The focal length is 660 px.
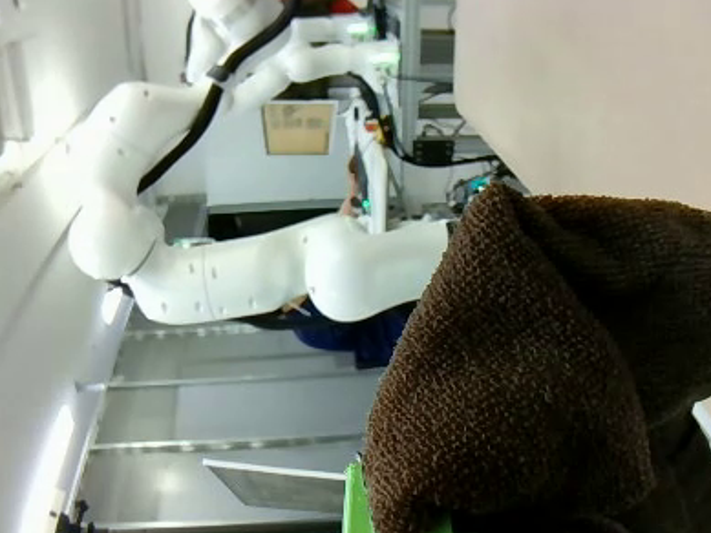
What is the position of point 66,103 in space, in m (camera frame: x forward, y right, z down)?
(3.605, -1.698, -0.976)

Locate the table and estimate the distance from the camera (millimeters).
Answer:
[611,19], 506 millimeters

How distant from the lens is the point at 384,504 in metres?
0.11

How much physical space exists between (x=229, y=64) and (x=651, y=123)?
64.0 centimetres

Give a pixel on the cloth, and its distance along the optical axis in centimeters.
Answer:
(576,382), 11.2 centimeters

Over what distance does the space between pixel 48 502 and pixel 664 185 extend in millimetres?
3407

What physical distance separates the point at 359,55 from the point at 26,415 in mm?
2289

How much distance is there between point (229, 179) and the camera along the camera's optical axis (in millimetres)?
5638

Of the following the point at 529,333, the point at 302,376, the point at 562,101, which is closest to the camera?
the point at 529,333

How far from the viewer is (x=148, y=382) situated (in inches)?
168.80

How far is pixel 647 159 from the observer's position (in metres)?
0.47

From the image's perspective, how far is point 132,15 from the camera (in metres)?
4.74

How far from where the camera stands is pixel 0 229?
2.78 m

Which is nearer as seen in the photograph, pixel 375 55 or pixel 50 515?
pixel 375 55

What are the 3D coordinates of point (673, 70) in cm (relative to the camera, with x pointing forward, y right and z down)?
(42.3, 22.4, -14.2)

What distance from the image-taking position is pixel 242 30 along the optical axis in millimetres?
954

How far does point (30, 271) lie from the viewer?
310.1 cm

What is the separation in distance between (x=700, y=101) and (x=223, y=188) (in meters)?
5.48

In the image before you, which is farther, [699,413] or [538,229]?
[699,413]
